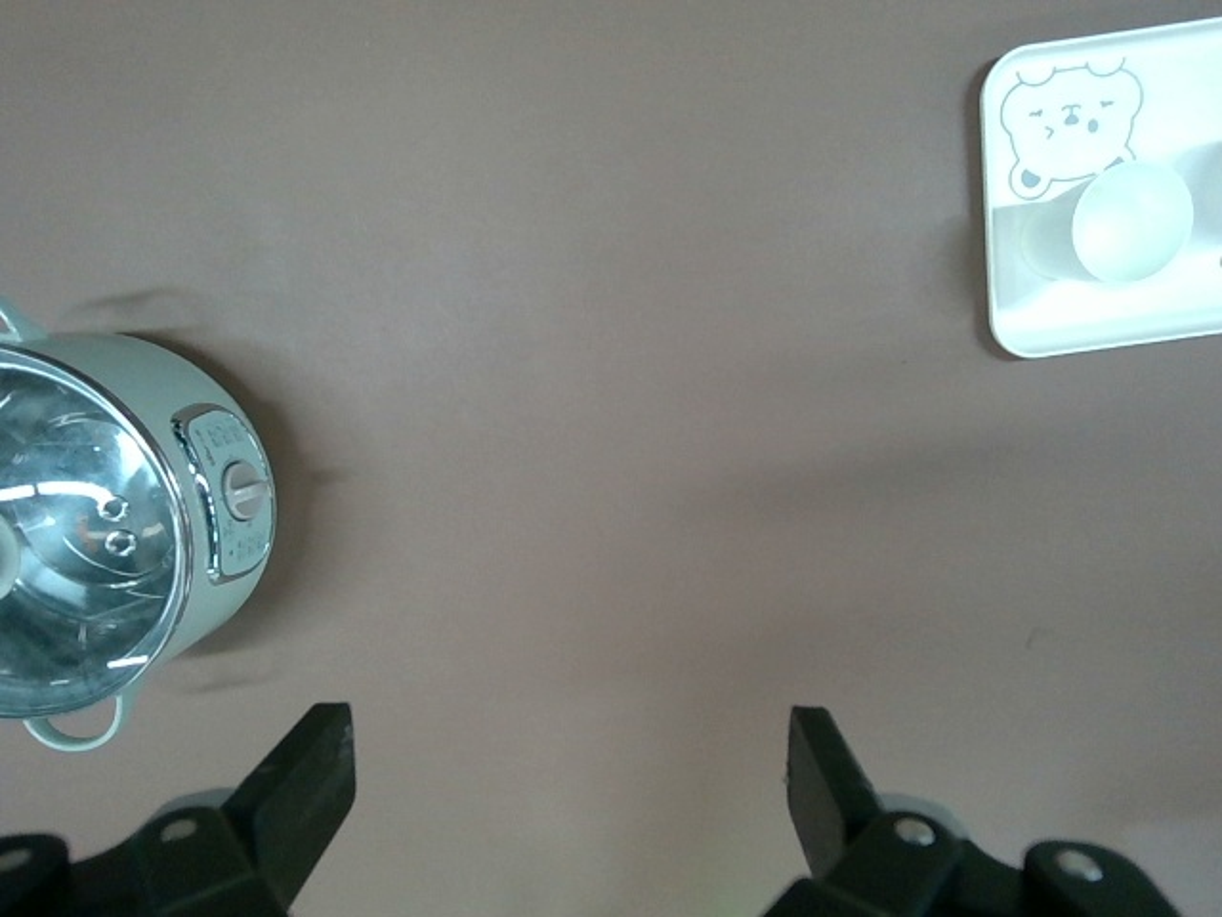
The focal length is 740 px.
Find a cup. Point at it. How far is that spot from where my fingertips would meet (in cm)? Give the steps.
Where the fingertips would meet: pixel (570, 746), depth ≈ 16.4 cm
Cup: pixel (1129, 216), depth ≈ 47.1 cm
Ahead = object depth - fingertip depth = 47.1 - 16.4 = 30.7 cm
Right of the fingertips ≈ 33.9 cm
Down from the fingertips ≈ -22.3 cm
Total distance = √(ahead² + right² + down²) = √(30.7² + 33.9² + (-22.3)²) = 50.9 cm
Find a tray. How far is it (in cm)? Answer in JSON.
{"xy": [1068, 325], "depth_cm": 55.9}
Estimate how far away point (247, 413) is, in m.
0.58
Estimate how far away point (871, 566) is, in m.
0.60
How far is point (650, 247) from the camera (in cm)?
55.5
